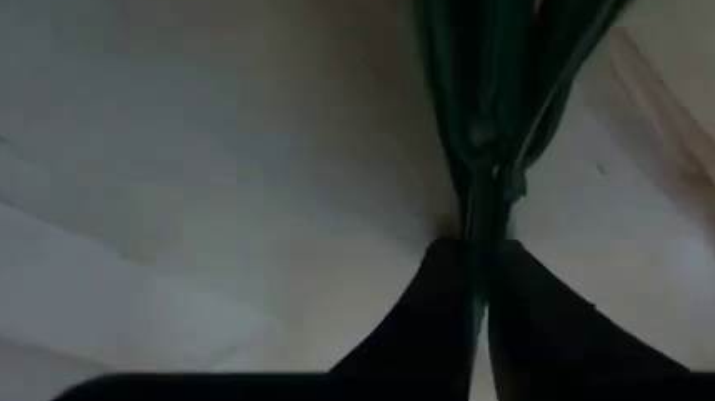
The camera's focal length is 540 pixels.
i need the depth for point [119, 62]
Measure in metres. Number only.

0.080

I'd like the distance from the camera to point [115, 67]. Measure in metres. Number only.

0.081

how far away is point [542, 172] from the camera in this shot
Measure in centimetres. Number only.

9.3

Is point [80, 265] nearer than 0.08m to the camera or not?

No

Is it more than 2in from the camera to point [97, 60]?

Yes

